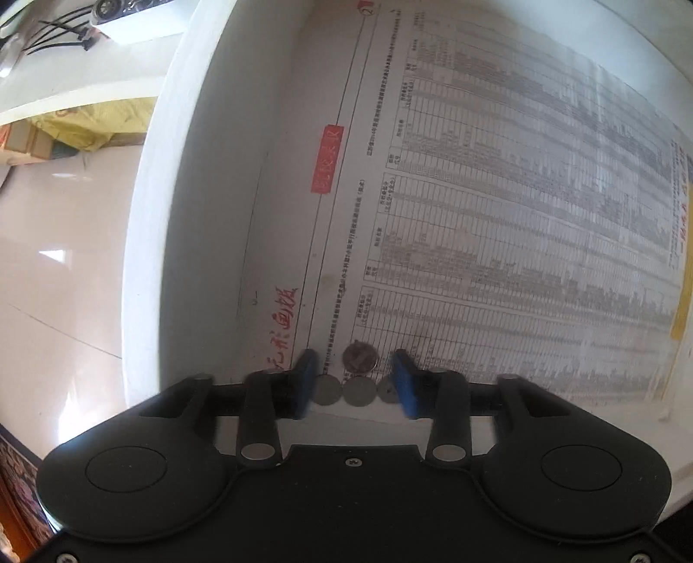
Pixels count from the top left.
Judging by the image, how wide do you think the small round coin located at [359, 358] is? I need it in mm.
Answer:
Around 19 mm across.
